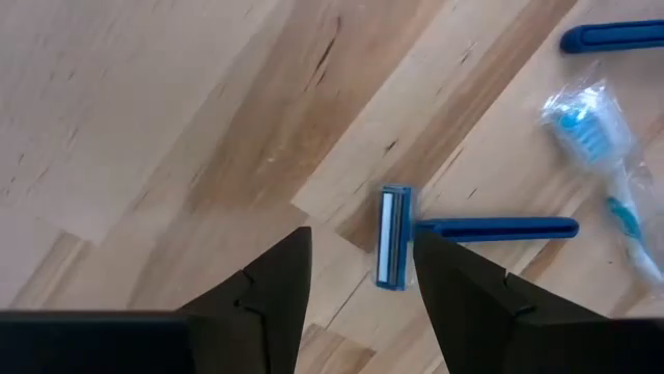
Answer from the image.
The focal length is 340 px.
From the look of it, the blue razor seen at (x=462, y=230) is 0.15 metres from the camera.
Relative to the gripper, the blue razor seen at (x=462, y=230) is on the right.
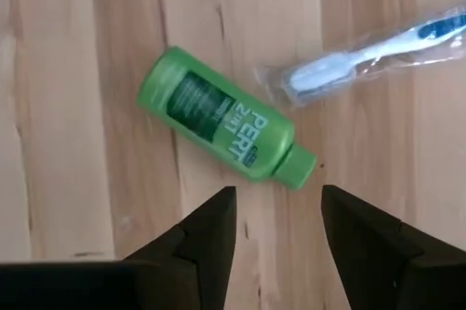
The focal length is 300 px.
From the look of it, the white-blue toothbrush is 0.16 metres from the camera.
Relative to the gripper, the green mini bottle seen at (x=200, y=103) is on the left.
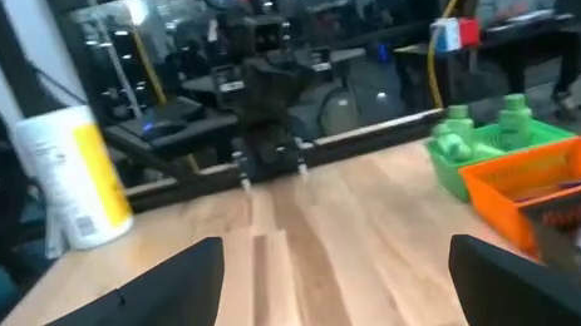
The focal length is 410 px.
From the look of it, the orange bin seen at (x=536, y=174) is 0.47 metres from the camera.
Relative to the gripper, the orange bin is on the right.
